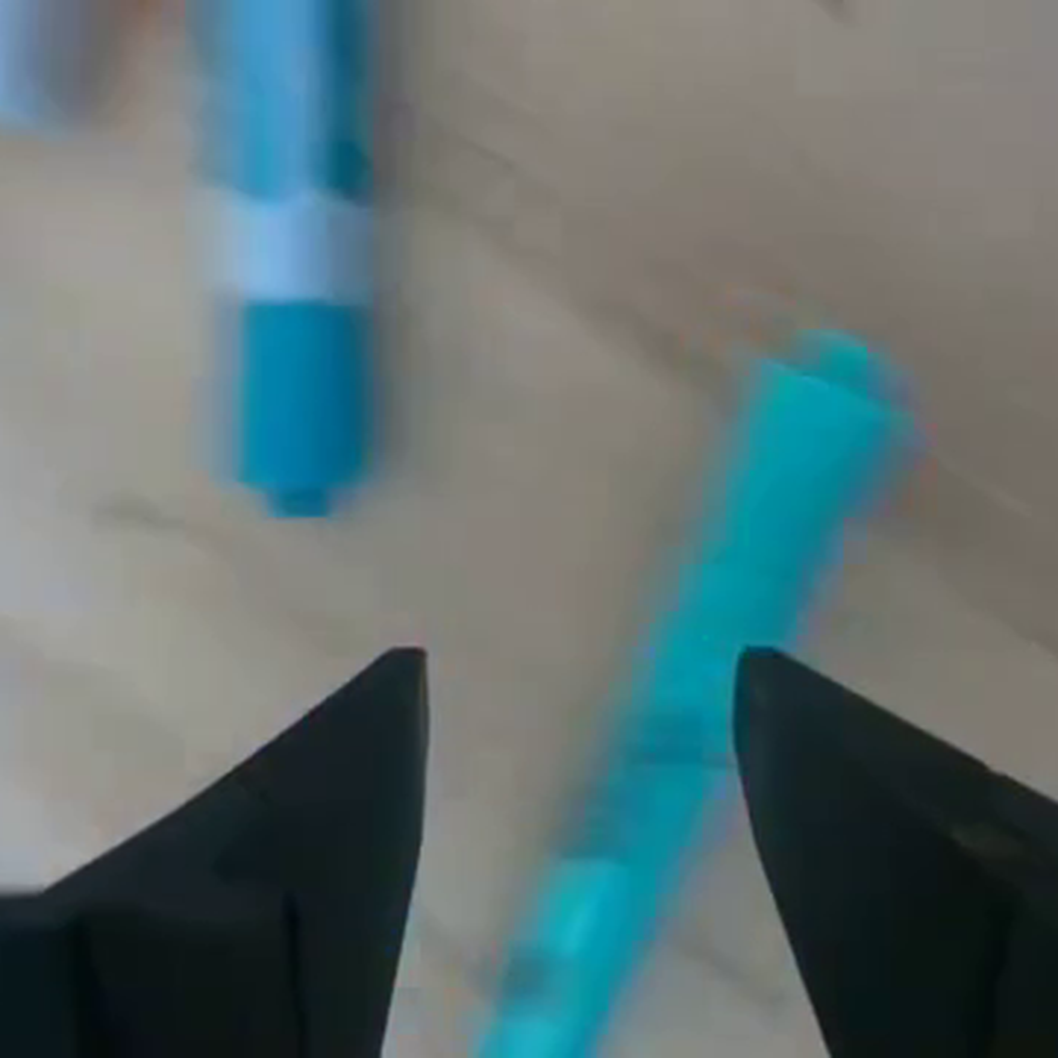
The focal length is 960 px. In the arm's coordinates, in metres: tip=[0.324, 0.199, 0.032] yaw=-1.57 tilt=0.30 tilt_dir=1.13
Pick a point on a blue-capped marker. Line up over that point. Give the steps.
Blue-capped marker: at (321, 245)
Where the gripper would land: (636, 630)
Gap right in the picture ≈ -0.040 m
Gap up in the picture ≈ 0.050 m
Picture right, in the arm's axes = (cos(yaw), sin(yaw)) = (cos(-1.57), sin(-1.57)) = (0.001, -1.000)
Picture up, in the arm's axes = (-sin(yaw), cos(yaw)) = (1.000, 0.001)
Move = gap right × picture right + gap up × picture up = -0.040 × (0.001, -1.000) + 0.050 × (1.000, 0.001) = (0.050, 0.040) m
New position = tip + move = (0.324, 0.199) + (0.050, 0.040) = (0.374, 0.239) m
Distance to move = √(0.050² + 0.040²) = 0.064 m
Lined up before the move (within 0.02 m)? 0.064 ≥ 0.02, so no
